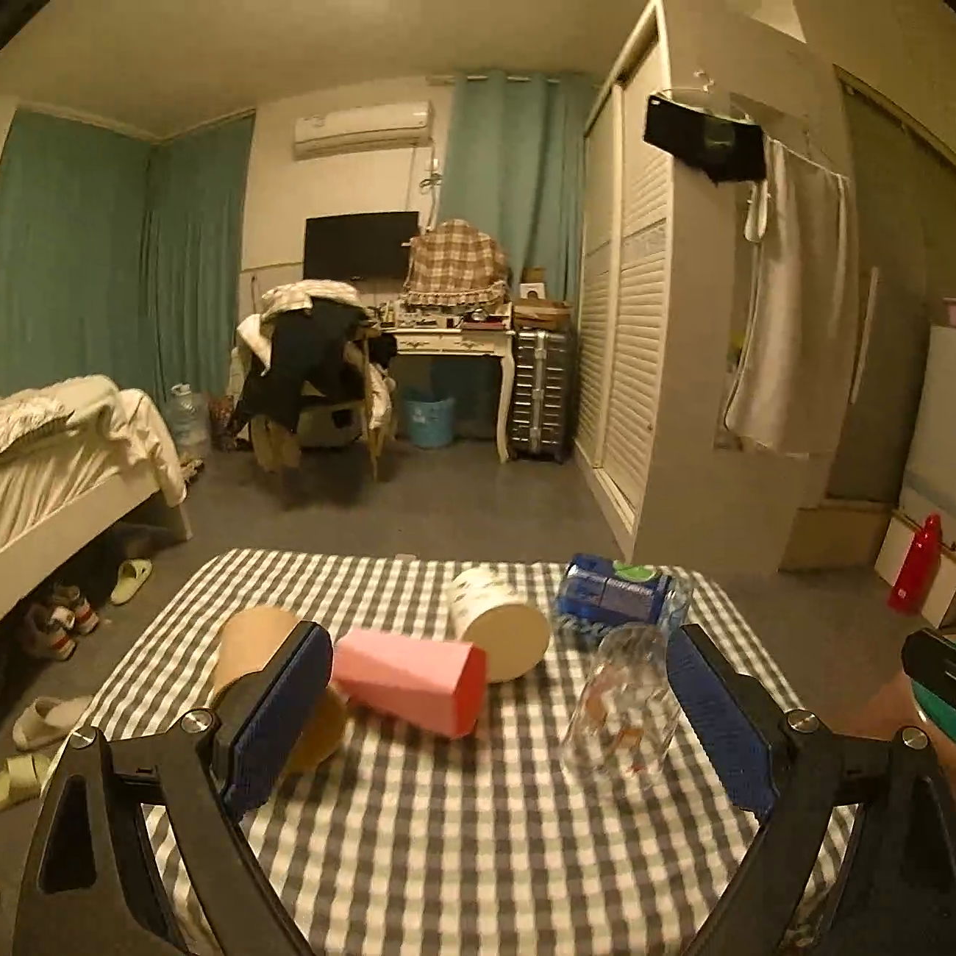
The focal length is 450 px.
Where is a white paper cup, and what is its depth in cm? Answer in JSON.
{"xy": [487, 615], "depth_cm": 31.1}
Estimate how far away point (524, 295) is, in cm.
245.0
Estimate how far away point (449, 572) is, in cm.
47.5
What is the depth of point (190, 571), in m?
1.28
